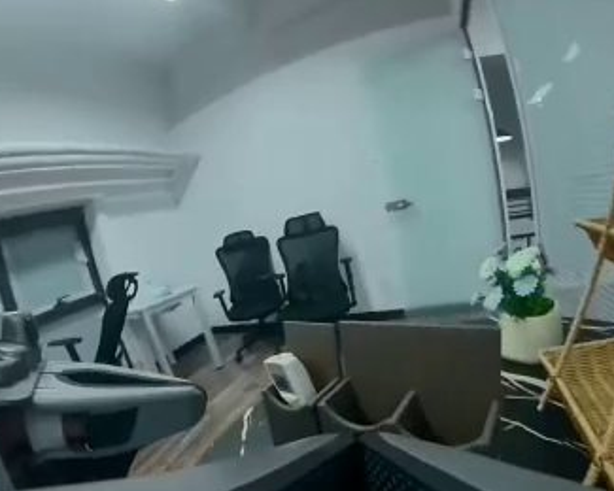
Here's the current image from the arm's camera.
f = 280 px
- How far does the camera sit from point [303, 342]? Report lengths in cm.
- 31.7 centimeters
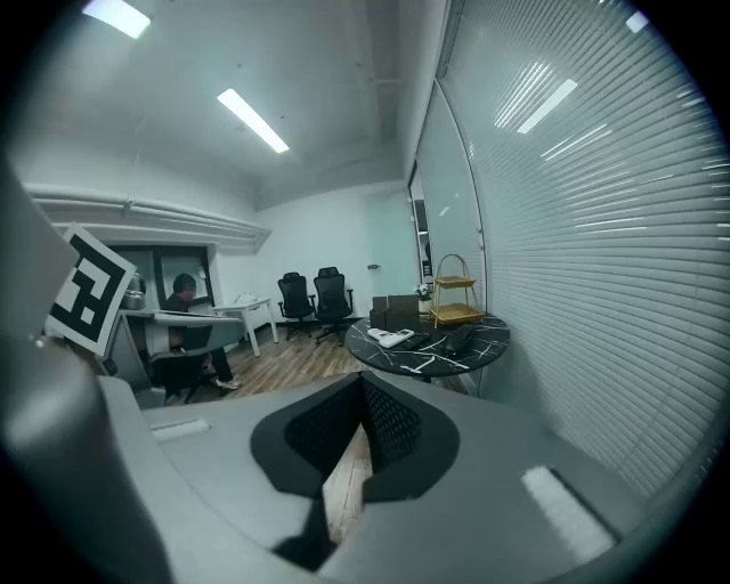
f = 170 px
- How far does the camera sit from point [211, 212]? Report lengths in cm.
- 187.7 centimeters
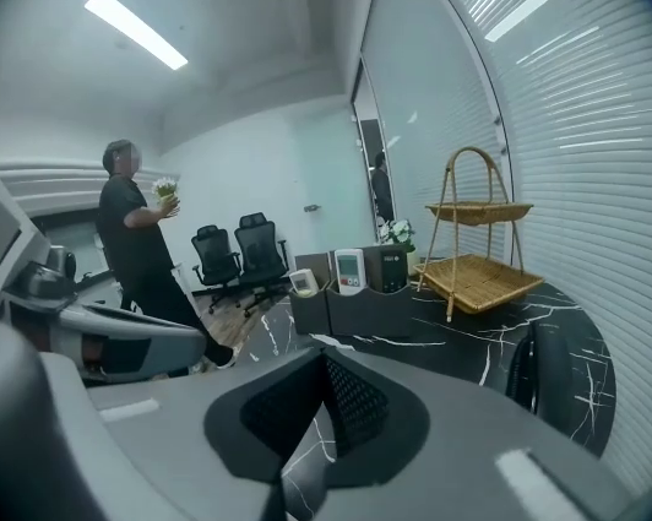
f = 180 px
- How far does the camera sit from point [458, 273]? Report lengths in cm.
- 45.7 centimeters
